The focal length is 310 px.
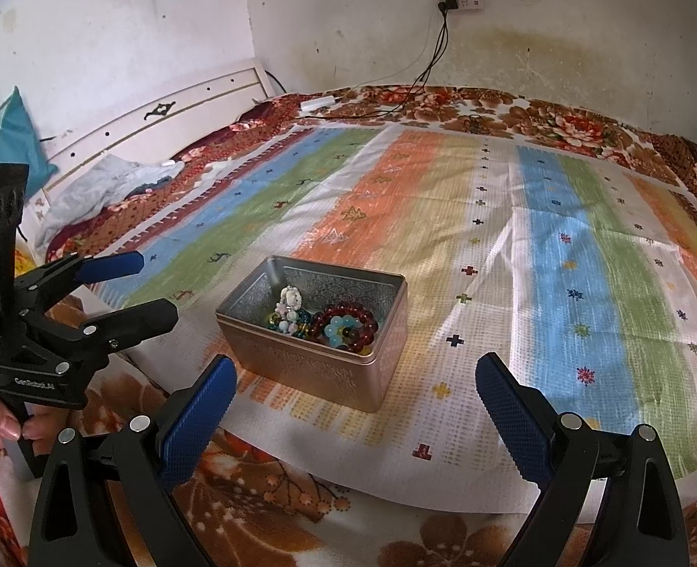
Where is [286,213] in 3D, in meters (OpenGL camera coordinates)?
(-0.103, 0.115, -0.498)

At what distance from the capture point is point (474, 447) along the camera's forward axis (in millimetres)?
188

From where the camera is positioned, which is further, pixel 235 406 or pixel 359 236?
pixel 359 236

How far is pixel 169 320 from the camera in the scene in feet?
0.450

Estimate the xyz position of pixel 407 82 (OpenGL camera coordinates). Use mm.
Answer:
(230, 803, -1024)

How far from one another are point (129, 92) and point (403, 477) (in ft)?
4.197

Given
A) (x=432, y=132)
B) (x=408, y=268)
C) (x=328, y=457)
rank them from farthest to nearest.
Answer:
(x=432, y=132)
(x=408, y=268)
(x=328, y=457)

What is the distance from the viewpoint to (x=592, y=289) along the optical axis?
29.5 centimetres

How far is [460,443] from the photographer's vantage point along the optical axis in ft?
0.633

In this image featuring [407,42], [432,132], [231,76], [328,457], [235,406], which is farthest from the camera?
[231,76]

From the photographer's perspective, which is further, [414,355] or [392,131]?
[392,131]

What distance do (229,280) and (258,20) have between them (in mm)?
1463

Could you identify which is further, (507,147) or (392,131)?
(392,131)

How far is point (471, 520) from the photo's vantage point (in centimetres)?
14.9

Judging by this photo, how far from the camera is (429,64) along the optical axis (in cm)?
93.4

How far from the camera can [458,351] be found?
0.852 feet

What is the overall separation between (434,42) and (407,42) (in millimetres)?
108

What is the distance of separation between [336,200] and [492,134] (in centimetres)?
58.0

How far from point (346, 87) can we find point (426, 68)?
0.371m

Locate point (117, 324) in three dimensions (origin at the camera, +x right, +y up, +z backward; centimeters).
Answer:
(-10.8, -2.0, -11.3)

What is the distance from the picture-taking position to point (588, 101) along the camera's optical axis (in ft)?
2.339

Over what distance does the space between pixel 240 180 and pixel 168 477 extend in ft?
2.251

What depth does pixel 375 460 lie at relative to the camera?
0.197 meters
